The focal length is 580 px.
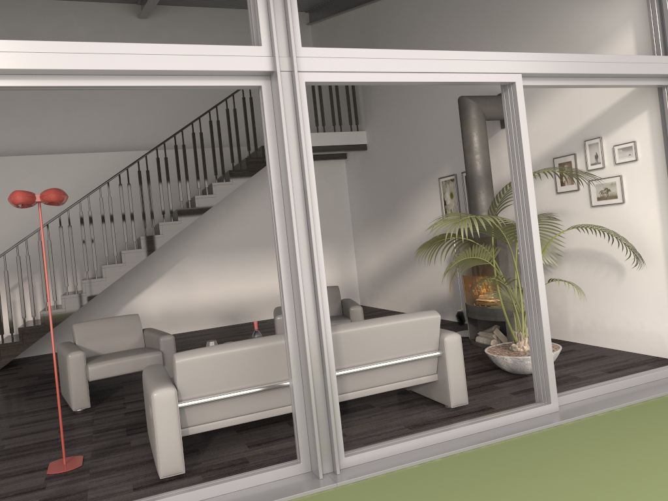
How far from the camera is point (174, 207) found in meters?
9.47

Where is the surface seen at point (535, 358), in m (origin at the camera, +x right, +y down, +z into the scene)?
(1.33, 0.86, 3.81)

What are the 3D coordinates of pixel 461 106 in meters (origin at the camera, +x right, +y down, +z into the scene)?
(1.33, -1.26, 6.01)

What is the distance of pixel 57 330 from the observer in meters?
8.74

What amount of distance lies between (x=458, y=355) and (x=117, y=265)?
573 cm

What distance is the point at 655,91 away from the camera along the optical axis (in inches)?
184

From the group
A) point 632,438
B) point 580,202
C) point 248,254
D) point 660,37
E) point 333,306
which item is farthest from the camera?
point 248,254

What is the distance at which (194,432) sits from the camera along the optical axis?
137 inches

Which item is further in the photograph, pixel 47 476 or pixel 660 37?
pixel 660 37

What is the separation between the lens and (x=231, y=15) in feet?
36.2

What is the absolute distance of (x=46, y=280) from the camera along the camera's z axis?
12.3 ft

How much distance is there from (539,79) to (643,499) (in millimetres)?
2591

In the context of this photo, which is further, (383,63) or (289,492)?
(383,63)

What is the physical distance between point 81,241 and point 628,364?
7.64m

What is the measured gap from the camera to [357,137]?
9.63 m

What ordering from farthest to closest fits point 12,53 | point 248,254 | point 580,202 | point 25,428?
1. point 248,254
2. point 580,202
3. point 25,428
4. point 12,53

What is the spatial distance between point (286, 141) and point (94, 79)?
100 centimetres

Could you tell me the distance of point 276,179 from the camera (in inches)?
126

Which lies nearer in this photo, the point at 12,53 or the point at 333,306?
the point at 12,53

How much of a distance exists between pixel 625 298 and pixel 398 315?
2.44 m

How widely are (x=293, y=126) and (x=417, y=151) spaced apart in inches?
206

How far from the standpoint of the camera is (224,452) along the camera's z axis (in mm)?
3683

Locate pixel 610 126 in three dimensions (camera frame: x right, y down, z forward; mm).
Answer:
(2439, -892, 5091)
